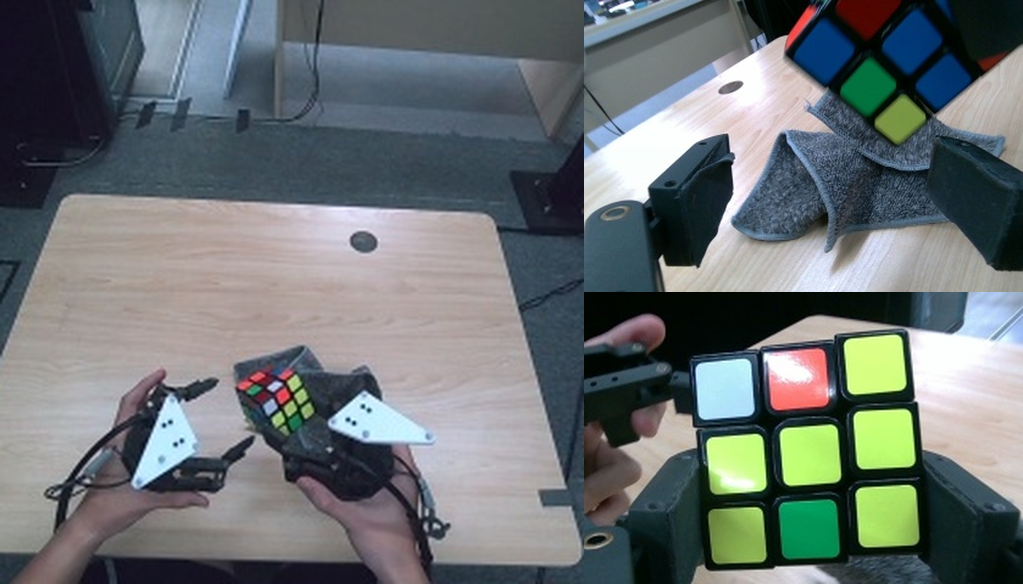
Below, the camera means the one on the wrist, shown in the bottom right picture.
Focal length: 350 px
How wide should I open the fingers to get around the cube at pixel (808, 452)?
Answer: 5.8 cm.
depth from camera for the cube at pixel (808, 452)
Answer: 9.1 cm.
